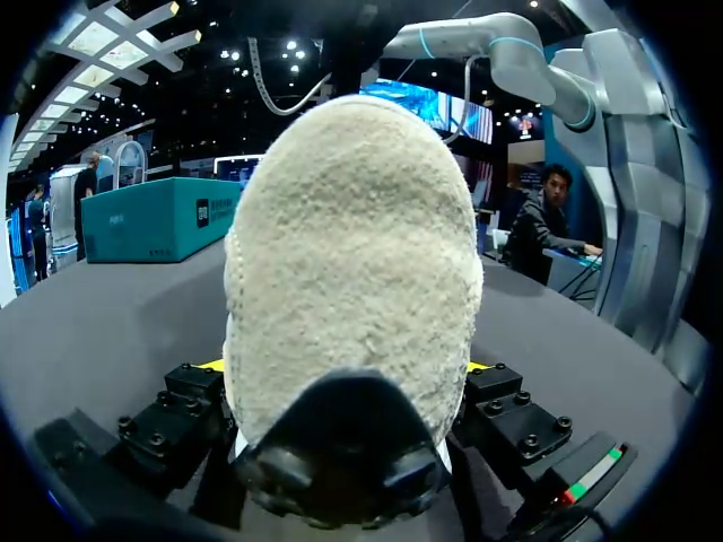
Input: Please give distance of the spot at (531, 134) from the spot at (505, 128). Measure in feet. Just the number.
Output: 2.2
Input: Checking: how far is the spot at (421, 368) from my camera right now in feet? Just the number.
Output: 0.2
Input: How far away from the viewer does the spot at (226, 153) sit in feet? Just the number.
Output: 14.5
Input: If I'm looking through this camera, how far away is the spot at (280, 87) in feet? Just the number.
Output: 12.5
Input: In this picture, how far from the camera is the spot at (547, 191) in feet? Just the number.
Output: 3.4
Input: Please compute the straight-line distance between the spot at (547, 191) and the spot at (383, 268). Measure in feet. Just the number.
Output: 5.3
